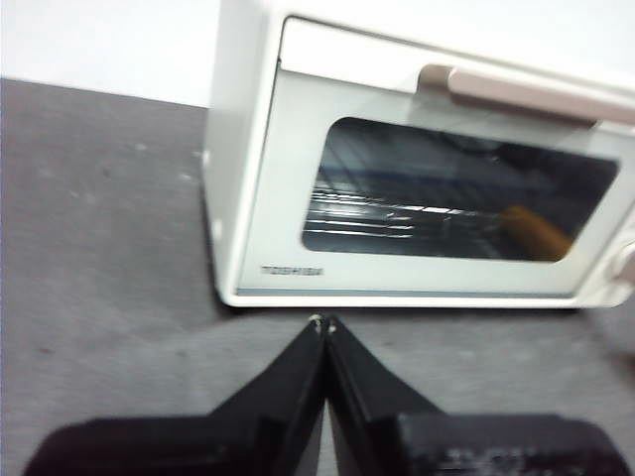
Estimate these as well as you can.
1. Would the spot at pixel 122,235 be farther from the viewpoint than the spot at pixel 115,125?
no
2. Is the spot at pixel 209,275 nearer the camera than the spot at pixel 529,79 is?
no
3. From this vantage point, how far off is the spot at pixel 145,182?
The camera is 0.453 meters from the spot at pixel 145,182.
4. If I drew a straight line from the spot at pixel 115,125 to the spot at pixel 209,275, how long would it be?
Around 0.312 meters.
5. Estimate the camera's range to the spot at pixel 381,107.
Around 0.254 meters.
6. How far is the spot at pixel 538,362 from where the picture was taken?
Close to 0.364 meters.
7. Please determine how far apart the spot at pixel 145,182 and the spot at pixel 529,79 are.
Around 0.356 meters.
